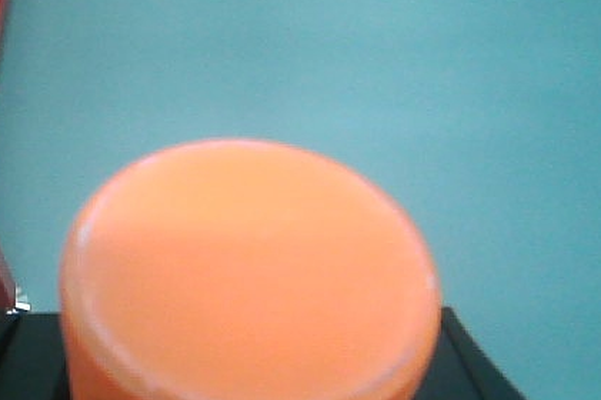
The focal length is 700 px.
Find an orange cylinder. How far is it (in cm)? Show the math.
Location: (247, 273)
Endpoints: (63, 334), (438, 334)
Span in the image = 438 - 63 = 375 px
Real span ≈ 5.0 cm
Distance from the camera = focal length · real span / span in the image = 700 · 5.0 / 375 = 9.3 cm
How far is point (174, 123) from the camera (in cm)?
143.9
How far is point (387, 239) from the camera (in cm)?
10.3
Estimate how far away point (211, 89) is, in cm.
151.5
